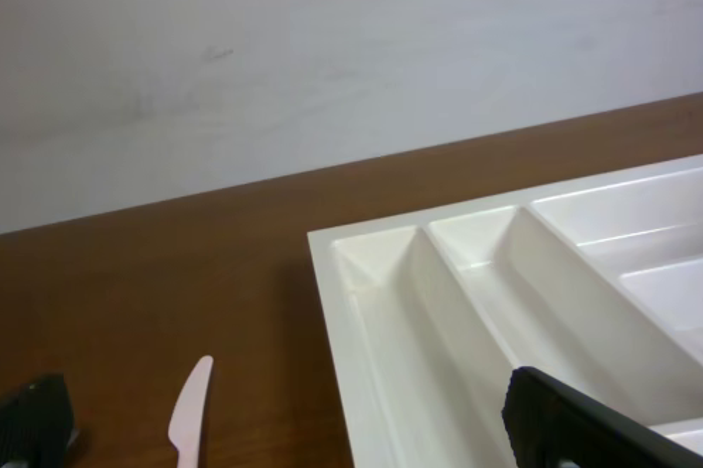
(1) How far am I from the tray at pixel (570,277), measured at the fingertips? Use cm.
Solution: roughly 29.0 cm
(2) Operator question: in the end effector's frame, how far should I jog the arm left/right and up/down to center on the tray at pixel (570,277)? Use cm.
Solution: Move the gripper 19.1 cm right and 9.3 cm down.
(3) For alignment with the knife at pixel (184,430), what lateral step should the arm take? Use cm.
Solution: 6.9 cm left, roughly.
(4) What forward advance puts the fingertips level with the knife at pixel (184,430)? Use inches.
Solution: 5.5 in ahead.
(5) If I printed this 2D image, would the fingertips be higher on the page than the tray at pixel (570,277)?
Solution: No.
